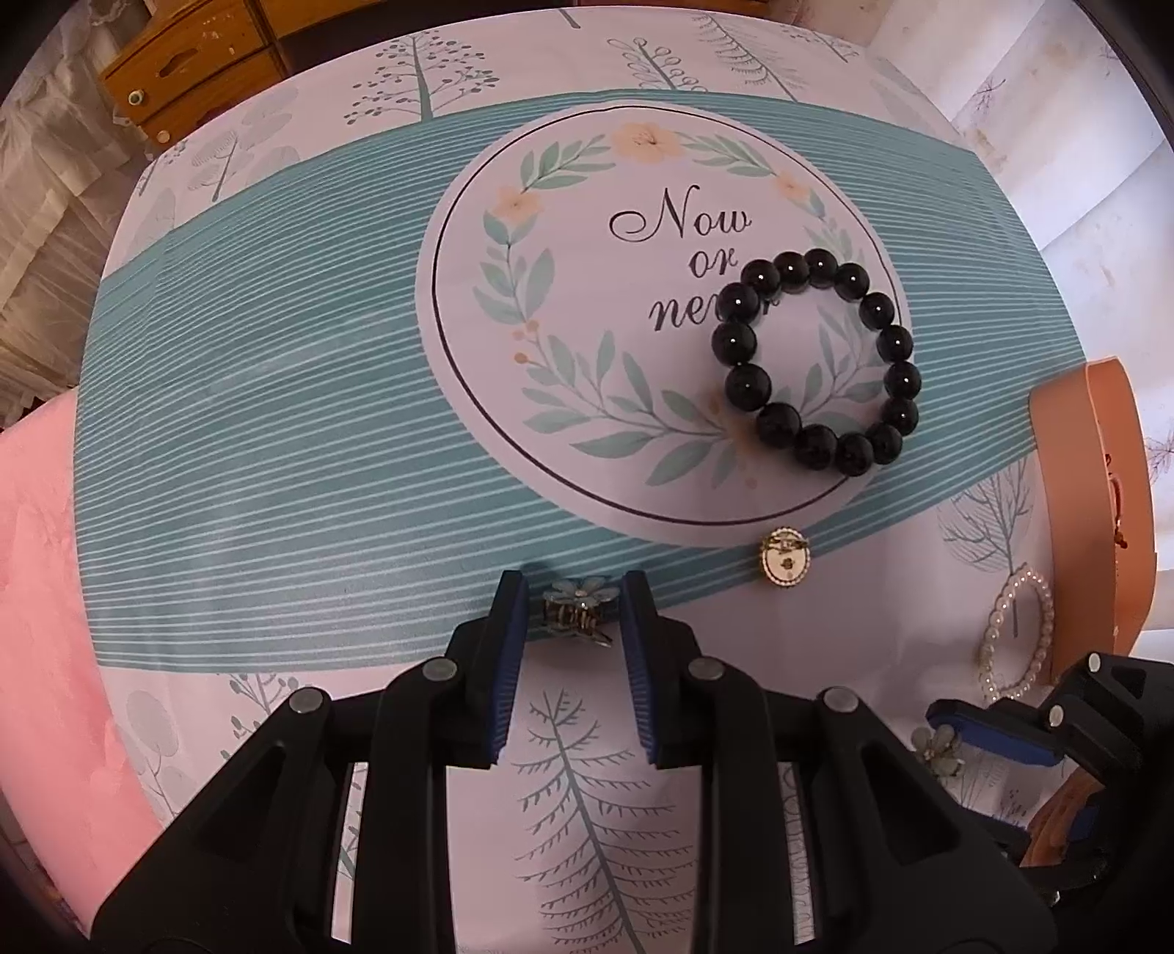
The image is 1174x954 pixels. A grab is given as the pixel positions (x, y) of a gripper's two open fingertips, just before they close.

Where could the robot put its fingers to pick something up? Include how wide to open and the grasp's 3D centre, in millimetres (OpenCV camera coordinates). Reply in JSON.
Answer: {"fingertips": [[831, 367], [930, 484]], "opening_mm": 63, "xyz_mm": [116, -13, 138]}

